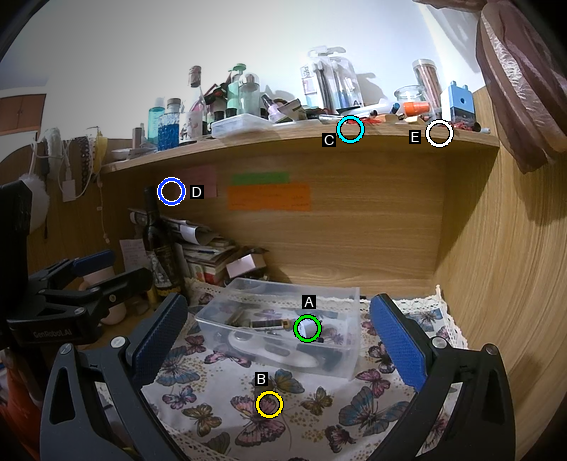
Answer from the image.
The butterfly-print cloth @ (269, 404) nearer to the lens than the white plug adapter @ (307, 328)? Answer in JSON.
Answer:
{"answer": true}
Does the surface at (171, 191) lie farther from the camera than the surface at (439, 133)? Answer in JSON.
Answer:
{"answer": true}
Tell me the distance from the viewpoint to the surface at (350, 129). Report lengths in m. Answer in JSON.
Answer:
{"answer_m": 0.227}
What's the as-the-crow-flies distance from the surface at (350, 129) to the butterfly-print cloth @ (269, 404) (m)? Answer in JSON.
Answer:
{"answer_m": 0.367}
